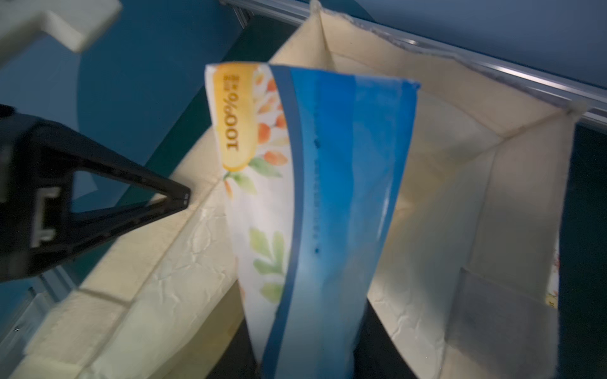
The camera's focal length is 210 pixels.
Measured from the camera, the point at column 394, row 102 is 5.6 centimetres away.
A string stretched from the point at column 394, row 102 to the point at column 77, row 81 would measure 52.9 centimetres.
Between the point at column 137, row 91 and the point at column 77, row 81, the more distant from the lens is the point at column 137, row 91.
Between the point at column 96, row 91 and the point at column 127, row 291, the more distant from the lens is the point at column 96, row 91.
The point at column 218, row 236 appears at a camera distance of 15.6 centimetres.
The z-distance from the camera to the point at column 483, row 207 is 11.0 centimetres.
